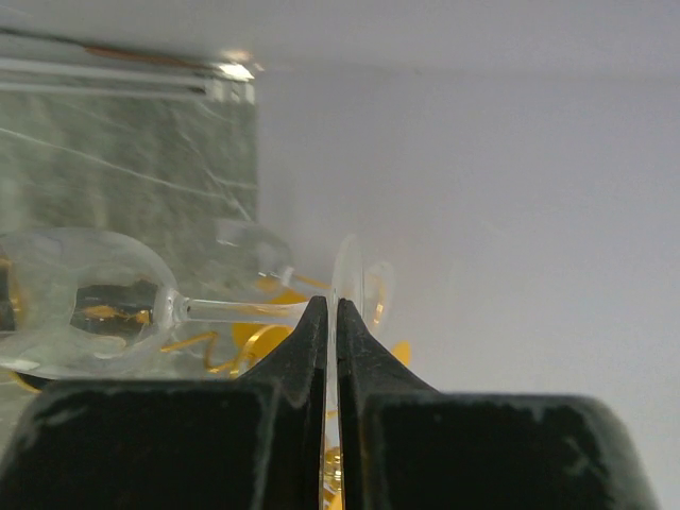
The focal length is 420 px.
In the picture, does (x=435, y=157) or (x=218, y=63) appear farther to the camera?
(x=218, y=63)

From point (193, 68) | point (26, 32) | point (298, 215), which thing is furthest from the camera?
point (298, 215)

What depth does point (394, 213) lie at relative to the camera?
1.608ft

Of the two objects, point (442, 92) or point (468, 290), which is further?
point (468, 290)

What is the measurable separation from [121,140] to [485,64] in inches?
14.00

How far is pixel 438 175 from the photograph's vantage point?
44.9cm

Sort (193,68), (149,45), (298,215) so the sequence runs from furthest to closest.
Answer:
(298,215), (193,68), (149,45)

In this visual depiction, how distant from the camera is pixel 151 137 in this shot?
0.447 metres

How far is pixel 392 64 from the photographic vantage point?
0.409 metres

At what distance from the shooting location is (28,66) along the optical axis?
0.352m

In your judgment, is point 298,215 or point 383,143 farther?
point 298,215

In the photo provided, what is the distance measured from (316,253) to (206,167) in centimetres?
18.0

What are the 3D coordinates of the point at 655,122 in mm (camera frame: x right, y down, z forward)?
(253, -108, 329)

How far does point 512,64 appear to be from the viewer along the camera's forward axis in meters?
0.334

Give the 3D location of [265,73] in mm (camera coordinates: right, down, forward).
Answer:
(-96, -240, 541)

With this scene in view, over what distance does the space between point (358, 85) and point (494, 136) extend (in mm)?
166

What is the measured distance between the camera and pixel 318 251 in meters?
0.572

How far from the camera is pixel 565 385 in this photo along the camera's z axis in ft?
1.385

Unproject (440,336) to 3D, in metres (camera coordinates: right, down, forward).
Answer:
(0.121, 0.094, 0.497)

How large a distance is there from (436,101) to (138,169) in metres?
0.323

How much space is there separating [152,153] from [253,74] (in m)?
0.185

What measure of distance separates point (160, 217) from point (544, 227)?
1.361 feet

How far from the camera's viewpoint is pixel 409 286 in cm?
50.4
